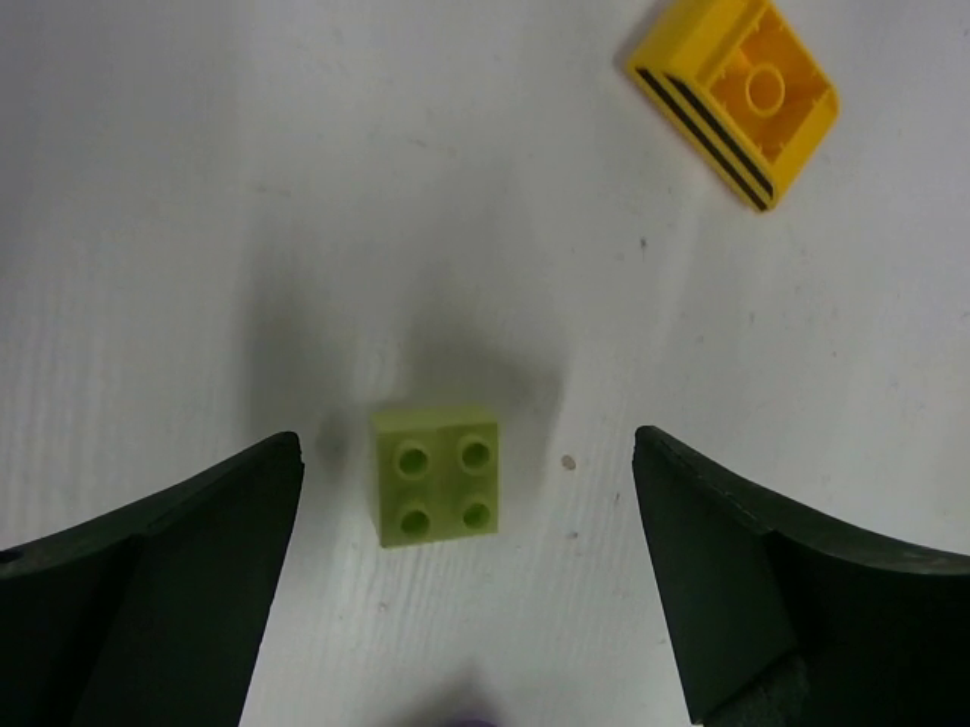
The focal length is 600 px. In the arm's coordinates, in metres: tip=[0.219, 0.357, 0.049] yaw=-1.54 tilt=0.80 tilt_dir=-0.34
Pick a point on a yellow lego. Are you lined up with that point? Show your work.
Yellow lego: pixel (725, 68)
Spot straight below the gripper: (464, 443)
Gap right in the image ≈ 0.074 m
Gap up in the image ≈ 0.096 m
Image right, in the arm's axes = (cos(yaw), sin(yaw)) = (cos(-1.54), sin(-1.54)) = (0.031, -1.000)
Image up, in the arm's axes = (-sin(yaw), cos(yaw)) = (1.000, 0.031)
Move = gap right · image right + gap up · image up = 0.074 · (0.031, -1.000) + 0.096 · (1.000, 0.031) = (0.098, -0.071) m
Goal = tip + move = (0.219, 0.357) + (0.098, -0.071) = (0.317, 0.286) m
Distance to move = √(0.098² + (-0.071)²) = 0.121 m
Lined up (within 0.02 m)? 0.121 ≥ 0.02, so no
